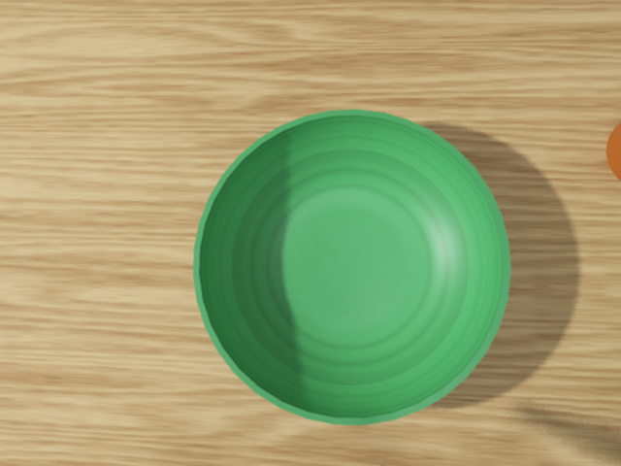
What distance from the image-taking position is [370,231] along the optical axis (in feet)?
0.824

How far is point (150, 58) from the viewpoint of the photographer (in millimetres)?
284

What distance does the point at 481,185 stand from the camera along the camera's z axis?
8.63 inches

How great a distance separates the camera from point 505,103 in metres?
0.259

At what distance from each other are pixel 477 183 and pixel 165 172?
17.0 centimetres

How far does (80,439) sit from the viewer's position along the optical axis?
252 millimetres

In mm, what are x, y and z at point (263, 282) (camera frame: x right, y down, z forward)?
(-25, 26, 249)

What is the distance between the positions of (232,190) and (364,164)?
0.070 metres

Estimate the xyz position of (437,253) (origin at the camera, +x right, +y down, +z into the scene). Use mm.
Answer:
(65, 11, 243)

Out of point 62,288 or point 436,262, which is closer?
point 436,262

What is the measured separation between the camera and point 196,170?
0.885 ft

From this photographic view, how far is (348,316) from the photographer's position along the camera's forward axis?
0.804 ft

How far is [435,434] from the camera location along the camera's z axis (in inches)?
9.30

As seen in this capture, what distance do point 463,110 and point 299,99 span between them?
9.2cm

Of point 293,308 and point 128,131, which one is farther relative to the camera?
point 128,131

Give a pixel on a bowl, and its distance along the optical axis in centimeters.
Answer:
[351,267], 24.9 centimeters

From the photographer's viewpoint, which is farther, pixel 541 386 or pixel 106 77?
pixel 106 77

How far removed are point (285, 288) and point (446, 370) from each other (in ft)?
0.293
